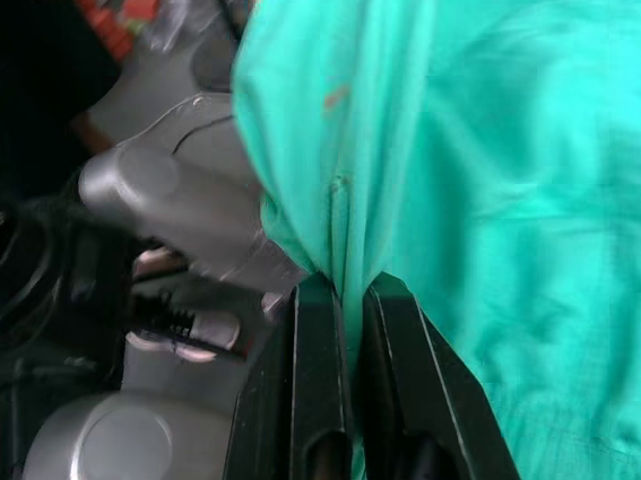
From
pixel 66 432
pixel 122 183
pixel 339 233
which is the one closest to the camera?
pixel 339 233

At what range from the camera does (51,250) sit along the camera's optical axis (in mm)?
268

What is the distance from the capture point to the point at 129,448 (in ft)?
0.86

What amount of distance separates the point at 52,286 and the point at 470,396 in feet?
0.89

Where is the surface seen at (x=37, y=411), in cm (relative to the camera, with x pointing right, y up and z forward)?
(-16.0, -9.7, 24.8)

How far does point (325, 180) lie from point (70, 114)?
91.1cm

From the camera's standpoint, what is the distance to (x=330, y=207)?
88mm

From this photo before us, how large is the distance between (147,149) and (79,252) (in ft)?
0.51

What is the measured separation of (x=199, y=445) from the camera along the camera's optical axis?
0.966 feet

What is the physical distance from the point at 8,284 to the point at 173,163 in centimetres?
21.4

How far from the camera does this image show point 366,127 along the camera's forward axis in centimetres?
9.2

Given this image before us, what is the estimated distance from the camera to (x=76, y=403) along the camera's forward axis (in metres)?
0.26

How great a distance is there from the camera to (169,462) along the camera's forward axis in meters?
0.28

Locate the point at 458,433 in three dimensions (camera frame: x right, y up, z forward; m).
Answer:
(0.019, -0.026, 0.059)

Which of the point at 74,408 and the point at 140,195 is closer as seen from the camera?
the point at 74,408

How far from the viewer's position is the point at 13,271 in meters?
0.24

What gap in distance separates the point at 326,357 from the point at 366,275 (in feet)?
0.07

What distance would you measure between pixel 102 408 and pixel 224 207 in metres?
0.23

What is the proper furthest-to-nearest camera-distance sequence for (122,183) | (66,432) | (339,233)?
1. (122,183)
2. (66,432)
3. (339,233)

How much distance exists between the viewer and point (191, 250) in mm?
456

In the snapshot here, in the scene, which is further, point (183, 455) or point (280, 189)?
point (183, 455)

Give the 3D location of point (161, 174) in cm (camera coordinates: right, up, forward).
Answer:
(-14.9, 6.1, 41.1)

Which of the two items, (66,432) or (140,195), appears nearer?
(66,432)
